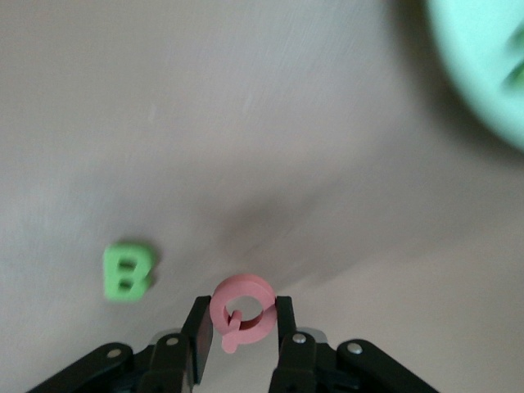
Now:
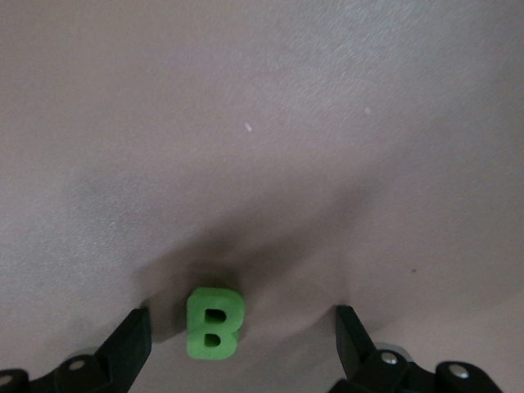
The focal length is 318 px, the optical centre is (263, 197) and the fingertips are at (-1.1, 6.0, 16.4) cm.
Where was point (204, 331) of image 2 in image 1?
[118, 277]
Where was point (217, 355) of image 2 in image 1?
[129, 297]
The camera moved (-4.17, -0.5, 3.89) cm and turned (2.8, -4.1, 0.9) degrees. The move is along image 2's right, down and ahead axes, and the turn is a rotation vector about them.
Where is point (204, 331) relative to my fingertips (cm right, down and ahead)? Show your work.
Match in image 1: (118, 277)
Lens distortion: small
Without the rotation = (118, 277) rotated by (-2.8, 4.1, -0.9) degrees = (144, 293)
Shift in x = 144 − 204 = -60 px
Pixels from centre = 144 − 263 = -119 px
Depth = (focal length × move right − pixels from centre × move ahead) / shift = (318 × (-4.17) − (-119) × 3.89) / (-60) = (-1326.06 − (-462.91)) / (-60) = -863.15 / (-60) = 14.4 cm
Right of the camera = (x − centre x) × depth / focal length = (204 − 263) × 14.4 / 318 = -2.7 cm
Down from the camera = (y − centre y) × depth / focal length = (331 − 197) × 14.4 / 318 = 6.1 cm
From the fingertips = (right, down, depth) − fingertips = (-2.7, 6.1, 14.4) − (-1.1, 6.0, 16.4) = (-1.6, 0.1, -2.0) cm
Is that point where the fingertips would close? yes
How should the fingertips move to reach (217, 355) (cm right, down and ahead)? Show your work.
Match in image 1: (129, 297)
Lens distortion: small
Without the rotation = (129, 297) rotated by (-2.8, 4.1, -0.9) degrees = (155, 313)
Shift in x = 155 − 217 = -62 px
Pixels from centre = 155 − 263 = -108 px
Depth = (focal length × move right − pixels from centre × move ahead) / shift = (318 × (-4.17) − (-108) × 3.89) / (-62) = (-1326.06 − (-420.12)) / (-62) = -905.94 / (-62) = 14.6 cm
Right of the camera = (x − centre x) × depth / focal length = (217 − 263) × 14.6 / 318 = -2.1 cm
Down from the camera = (y − centre y) × depth / focal length = (355 − 197) × 14.6 / 318 = 7.3 cm
From the fingertips = (right, down, depth) − fingertips = (-2.1, 7.3, 14.6) − (-1.1, 6.0, 16.4) = (-1.0, 1.3, -1.8) cm
Is that point where the fingertips would close? maybe
